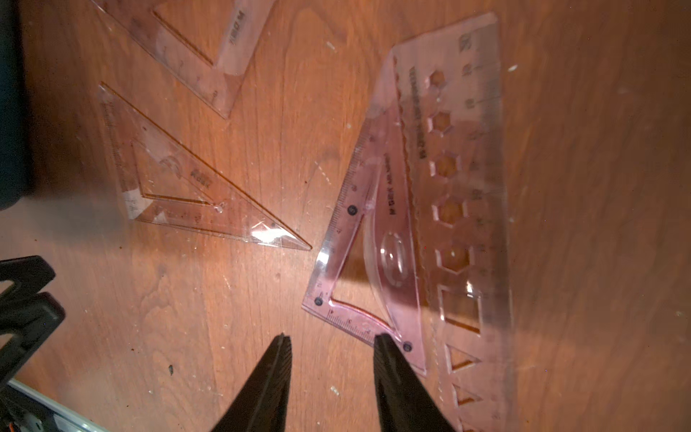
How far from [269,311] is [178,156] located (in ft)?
0.298

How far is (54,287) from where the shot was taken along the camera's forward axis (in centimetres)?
20.0

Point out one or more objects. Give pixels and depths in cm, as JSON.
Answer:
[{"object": "purplish set square", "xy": [396, 224], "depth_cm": 10.2}, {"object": "long stencil ruler", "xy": [482, 168], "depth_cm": 8.7}]

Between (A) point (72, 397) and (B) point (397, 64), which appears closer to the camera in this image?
(B) point (397, 64)

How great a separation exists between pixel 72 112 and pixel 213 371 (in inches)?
6.79

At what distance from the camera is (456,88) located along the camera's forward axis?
8.3 cm

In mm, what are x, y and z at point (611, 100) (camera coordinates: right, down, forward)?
(83, -32, 73)

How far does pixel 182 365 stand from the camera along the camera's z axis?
0.177m

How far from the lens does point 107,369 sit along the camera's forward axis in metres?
0.212

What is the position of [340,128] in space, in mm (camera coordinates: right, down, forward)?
(1, -32, 97)

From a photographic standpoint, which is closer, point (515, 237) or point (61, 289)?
point (515, 237)

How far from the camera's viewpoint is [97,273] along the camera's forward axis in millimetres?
176

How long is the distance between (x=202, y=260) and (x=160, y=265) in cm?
3.6

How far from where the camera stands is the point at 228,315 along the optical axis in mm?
147

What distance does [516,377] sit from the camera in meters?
0.106

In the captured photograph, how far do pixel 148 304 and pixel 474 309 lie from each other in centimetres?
20.2

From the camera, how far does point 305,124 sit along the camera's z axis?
10.1cm
